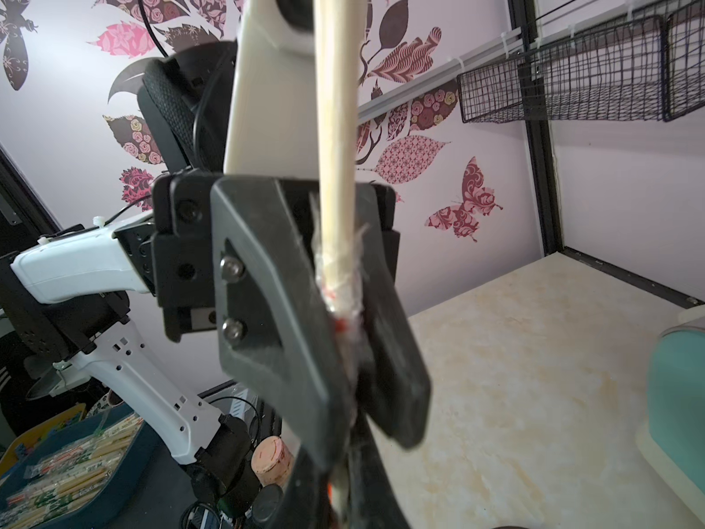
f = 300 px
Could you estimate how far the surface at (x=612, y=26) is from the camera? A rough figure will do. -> ~0.43 metres.
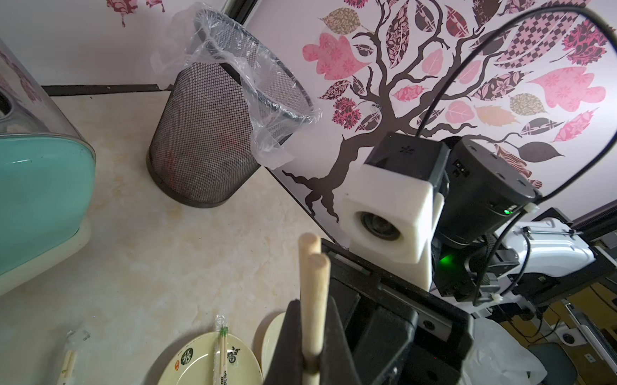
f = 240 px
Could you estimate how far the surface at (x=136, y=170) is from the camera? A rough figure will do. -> ~0.43 metres.
